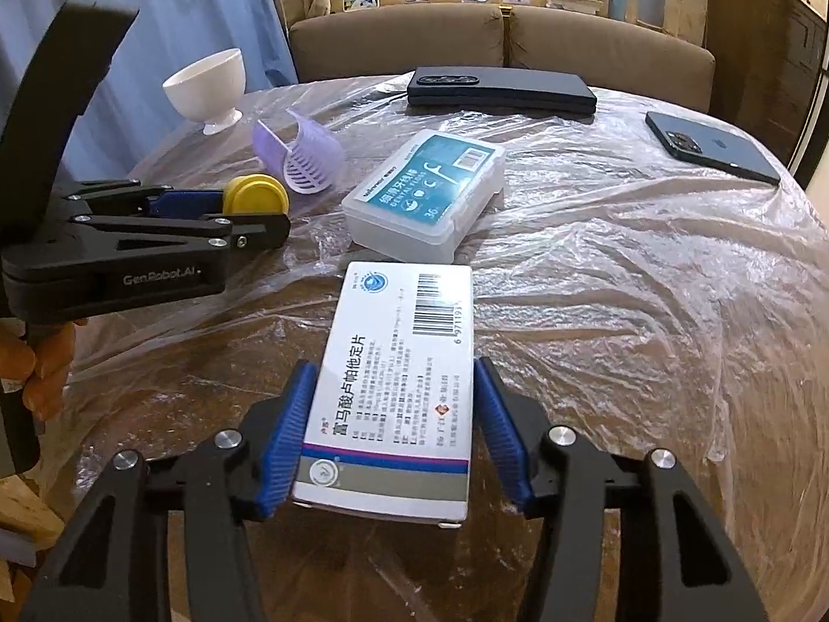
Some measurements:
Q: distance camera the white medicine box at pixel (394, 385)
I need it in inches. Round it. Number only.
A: 4
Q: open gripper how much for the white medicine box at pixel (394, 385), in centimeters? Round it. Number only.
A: 5
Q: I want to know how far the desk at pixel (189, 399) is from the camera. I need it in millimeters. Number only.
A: 137
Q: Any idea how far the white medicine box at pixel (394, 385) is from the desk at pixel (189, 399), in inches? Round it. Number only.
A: 4
